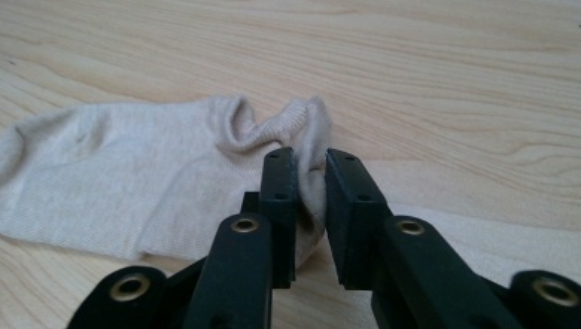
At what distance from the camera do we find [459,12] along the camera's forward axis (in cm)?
19.2

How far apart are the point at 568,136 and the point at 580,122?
0.035 feet

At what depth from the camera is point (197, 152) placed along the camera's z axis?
138mm

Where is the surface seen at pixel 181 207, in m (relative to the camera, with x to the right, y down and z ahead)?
(-0.039, 0.015, 0.114)

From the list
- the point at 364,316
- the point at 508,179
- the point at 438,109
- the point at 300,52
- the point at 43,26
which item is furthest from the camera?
the point at 43,26

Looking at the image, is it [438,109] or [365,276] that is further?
[438,109]

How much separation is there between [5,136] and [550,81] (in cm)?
25.7

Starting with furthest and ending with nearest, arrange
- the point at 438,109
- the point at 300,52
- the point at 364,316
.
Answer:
the point at 300,52 → the point at 438,109 → the point at 364,316

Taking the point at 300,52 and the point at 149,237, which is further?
the point at 300,52

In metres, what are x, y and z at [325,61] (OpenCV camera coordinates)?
(0.019, -0.056, 0.177)

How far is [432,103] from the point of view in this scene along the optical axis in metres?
0.155

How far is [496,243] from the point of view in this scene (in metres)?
0.118

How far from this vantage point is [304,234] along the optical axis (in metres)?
0.096

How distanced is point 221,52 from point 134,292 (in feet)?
0.520

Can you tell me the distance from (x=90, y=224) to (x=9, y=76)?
0.144 meters

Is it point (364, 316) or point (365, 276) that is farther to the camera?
point (364, 316)

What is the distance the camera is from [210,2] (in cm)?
21.8

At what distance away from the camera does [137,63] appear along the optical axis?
189 mm

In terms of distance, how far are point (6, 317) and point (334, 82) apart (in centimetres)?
16.8

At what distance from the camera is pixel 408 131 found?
147 mm

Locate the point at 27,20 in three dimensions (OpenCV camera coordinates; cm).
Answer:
(-18.8, -10.3, 22.5)

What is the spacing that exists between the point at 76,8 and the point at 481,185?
0.915 ft

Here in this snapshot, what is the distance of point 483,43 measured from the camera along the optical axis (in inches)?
6.91
